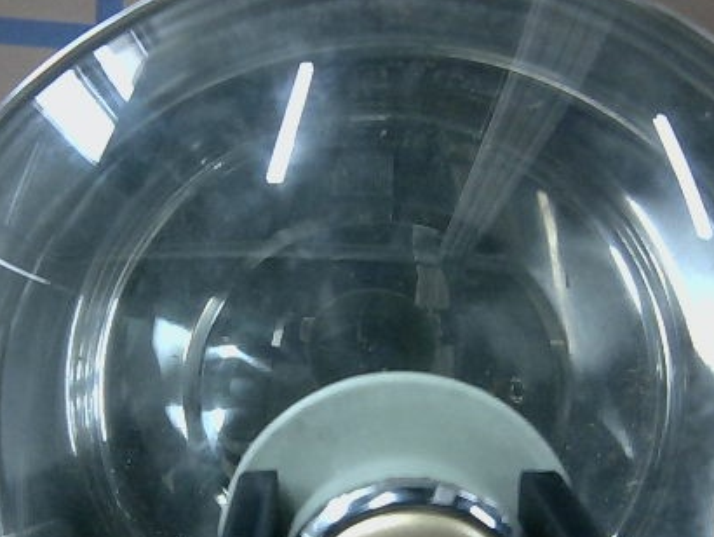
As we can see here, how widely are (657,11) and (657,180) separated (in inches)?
1.70

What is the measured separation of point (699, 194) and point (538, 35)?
57 millimetres

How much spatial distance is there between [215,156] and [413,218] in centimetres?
5.8

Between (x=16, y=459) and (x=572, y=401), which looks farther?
(x=572, y=401)

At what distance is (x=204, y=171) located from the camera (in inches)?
8.85

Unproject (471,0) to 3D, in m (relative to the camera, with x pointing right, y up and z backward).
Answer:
(0.026, 0.062, -0.194)

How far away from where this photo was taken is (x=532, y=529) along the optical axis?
131mm

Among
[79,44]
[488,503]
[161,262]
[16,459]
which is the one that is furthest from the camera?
[161,262]

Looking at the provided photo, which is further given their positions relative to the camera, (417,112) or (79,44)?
(417,112)

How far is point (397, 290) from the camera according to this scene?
241mm

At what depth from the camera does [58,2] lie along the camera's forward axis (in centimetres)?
30.2

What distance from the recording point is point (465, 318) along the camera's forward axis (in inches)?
9.53

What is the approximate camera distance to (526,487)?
13.9 centimetres

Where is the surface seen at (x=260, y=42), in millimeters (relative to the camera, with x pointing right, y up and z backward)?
(-23, 54, -201)

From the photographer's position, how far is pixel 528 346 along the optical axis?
0.24 metres

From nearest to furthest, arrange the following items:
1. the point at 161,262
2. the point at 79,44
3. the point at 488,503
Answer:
1. the point at 488,503
2. the point at 79,44
3. the point at 161,262

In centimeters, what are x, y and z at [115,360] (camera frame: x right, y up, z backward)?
(-7.2, -2.7, -24.2)

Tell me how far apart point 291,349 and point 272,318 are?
0.01 meters

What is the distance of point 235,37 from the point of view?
0.20 metres

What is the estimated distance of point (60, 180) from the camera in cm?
20.1

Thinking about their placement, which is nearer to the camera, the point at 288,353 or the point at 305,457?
the point at 305,457

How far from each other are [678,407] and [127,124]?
0.17m

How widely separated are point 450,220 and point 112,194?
0.305 feet
